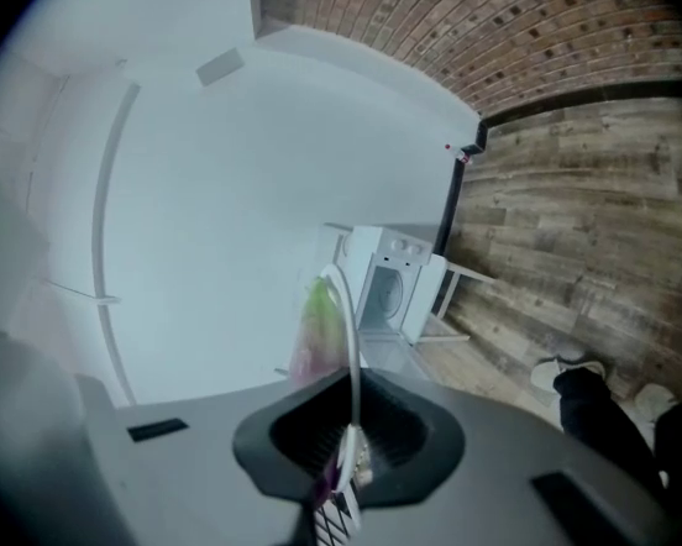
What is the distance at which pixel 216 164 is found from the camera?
72.3 cm

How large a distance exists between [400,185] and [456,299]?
74.8 cm

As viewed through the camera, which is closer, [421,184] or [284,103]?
[284,103]

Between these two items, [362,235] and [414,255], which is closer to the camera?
[414,255]

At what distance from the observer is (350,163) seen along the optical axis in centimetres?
86.4

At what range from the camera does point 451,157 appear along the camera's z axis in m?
0.97

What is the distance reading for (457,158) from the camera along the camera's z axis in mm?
979

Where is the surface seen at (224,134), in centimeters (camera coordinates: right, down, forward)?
(-56.4, -64.9, 69.0)

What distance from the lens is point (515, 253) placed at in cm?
67.6

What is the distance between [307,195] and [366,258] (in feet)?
1.46

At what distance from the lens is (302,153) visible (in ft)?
2.63

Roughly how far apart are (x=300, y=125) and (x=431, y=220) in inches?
35.83

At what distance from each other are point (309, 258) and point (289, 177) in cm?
41.0

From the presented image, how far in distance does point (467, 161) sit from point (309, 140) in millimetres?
1020

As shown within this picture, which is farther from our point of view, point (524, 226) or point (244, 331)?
point (244, 331)

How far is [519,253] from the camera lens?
657mm

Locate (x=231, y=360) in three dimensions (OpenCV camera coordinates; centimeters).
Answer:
(-65.7, 51.5, 98.2)

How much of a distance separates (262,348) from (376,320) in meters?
0.68

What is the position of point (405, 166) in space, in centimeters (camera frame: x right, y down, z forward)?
(35.9, -60.8, 92.9)

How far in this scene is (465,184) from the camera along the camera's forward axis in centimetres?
101.7

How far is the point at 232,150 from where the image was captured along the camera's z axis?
2.371 ft
